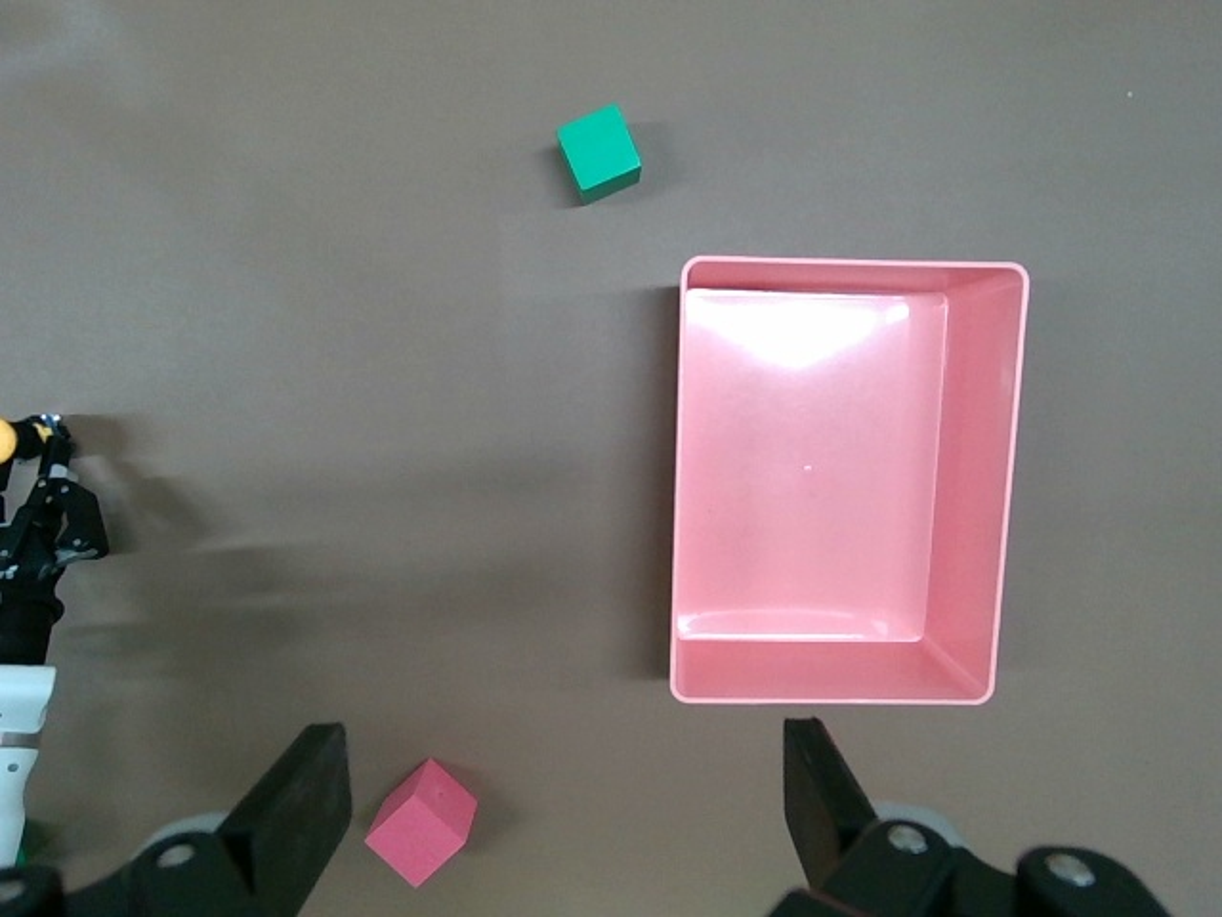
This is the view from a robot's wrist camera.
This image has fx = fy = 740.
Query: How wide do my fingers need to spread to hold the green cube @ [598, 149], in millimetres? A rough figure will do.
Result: To fit around the green cube @ [598, 149], the fingers should spread 52 millimetres.
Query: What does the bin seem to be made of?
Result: It seems to be made of smooth, shiny plastic.
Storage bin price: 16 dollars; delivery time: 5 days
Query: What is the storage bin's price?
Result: The storage bin costs 16 dollars.
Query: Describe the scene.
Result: A pink rectangular bin sits on a plain grey-brown surface, with a green cube above and to its left and a pink cube below and to its left. Black gripper fingers reach in from the bottom edge. Part of another black and white robotic device is visible at the left edge.
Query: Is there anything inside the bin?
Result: No, it looks empty.
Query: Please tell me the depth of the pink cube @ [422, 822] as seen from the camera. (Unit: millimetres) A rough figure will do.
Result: Along the camera's viewing axis, the pink cube @ [422, 822] is 601 millimetres out.
